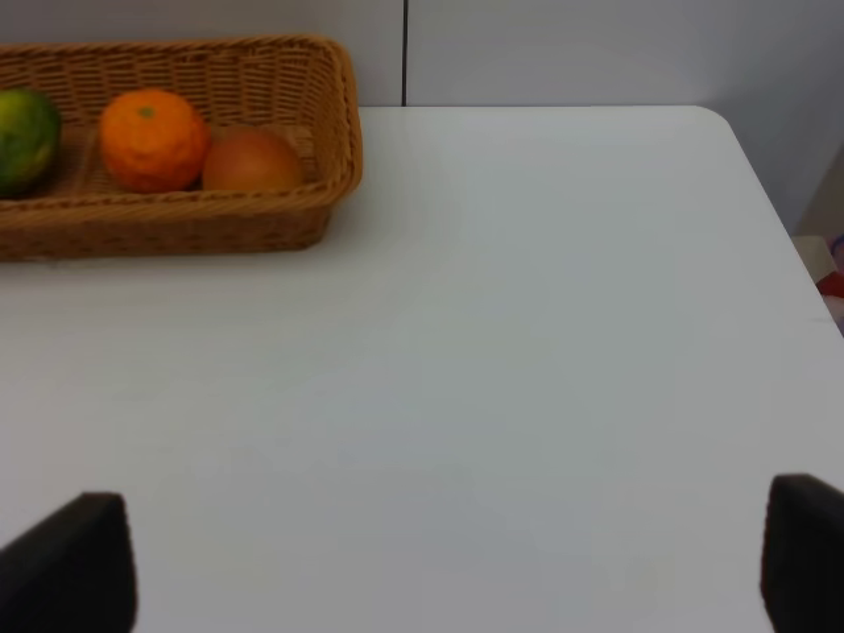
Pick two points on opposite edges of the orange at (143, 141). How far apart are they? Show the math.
Physical size ~ 7.0 cm
Edge pixels: (100, 144), (209, 137)
Size in the image = sqrt((209 - 100)**2 + (144 - 137)**2) = 109 px
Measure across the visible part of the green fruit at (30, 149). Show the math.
Physical size ~ 6.2 cm
Edge pixels: (30, 90), (30, 185)
Size in the image = 185 - 90 = 95 px
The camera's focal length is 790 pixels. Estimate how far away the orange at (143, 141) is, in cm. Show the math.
Distance from the camera = focal length * physical size / size in the image = 790 * 7.0 / 109 = 50.7 cm
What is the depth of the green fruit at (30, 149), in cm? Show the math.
Distance from the camera = focal length * physical size / size in the image = 790 * 6.2 / 95 = 51.6 cm
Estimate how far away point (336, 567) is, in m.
0.39
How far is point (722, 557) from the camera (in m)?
0.39
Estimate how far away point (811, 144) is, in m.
0.70
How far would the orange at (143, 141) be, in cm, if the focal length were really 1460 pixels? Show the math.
Distance from the camera = focal length * physical size / size in the image = 1460 * 7.0 / 109 = 93.8 cm
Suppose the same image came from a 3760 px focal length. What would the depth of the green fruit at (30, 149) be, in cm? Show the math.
Distance from the camera = focal length * physical size / size in the image = 3760 * 6.2 / 95 = 245.4 cm
